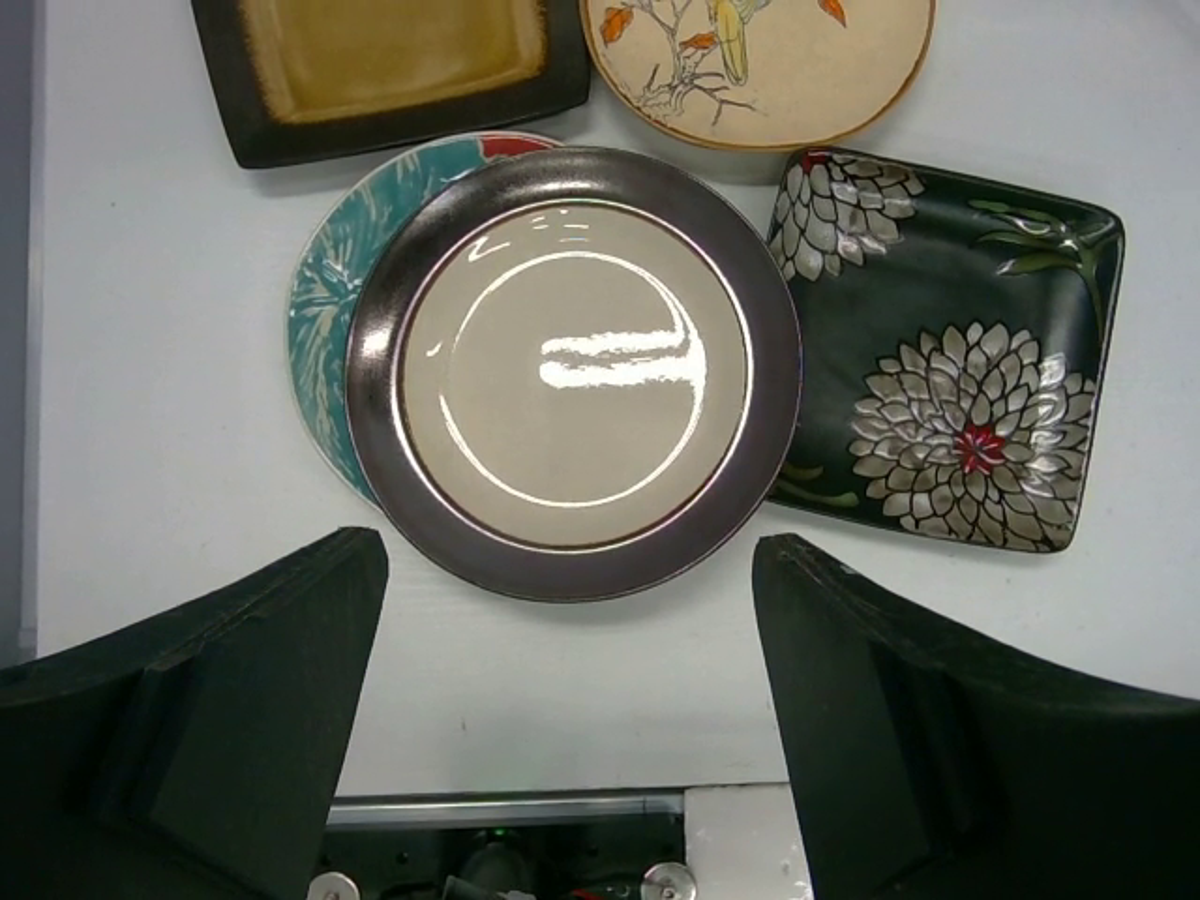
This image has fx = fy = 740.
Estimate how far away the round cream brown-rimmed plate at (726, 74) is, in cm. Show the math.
Physical span ~ 16.7 cm
Edges: (604, 75), (915, 75)
Span in the image = 915 - 604 = 311 px
Depth = focal length * physical span / span in the image = 740 * 16.7 / 311 = 39.7 cm
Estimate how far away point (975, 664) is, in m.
0.080
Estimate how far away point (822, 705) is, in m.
0.110
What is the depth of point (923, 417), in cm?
39.7
